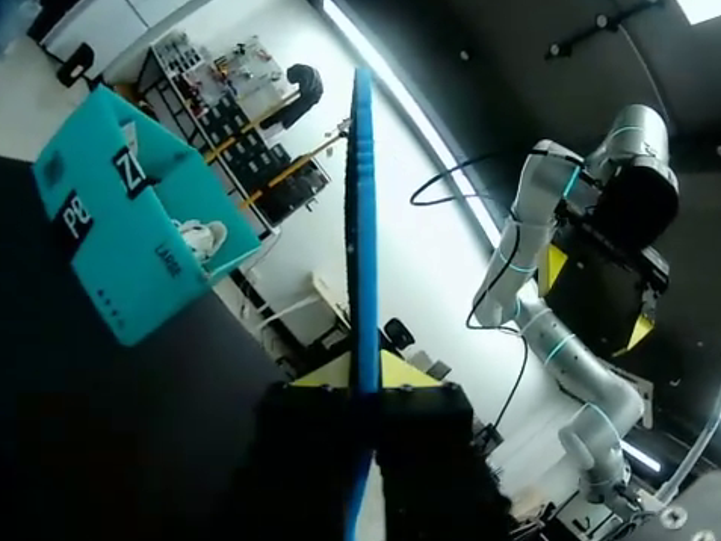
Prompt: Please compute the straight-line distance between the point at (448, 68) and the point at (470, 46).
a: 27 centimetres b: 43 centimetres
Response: b

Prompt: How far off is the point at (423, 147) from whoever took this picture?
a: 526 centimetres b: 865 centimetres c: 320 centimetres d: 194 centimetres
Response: c

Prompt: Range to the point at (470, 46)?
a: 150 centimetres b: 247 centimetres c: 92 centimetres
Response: b

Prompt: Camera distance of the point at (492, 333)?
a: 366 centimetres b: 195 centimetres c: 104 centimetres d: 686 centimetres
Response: a

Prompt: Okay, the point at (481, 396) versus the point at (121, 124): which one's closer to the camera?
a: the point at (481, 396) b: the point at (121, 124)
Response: b

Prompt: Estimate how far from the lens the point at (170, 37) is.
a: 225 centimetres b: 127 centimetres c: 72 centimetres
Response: a

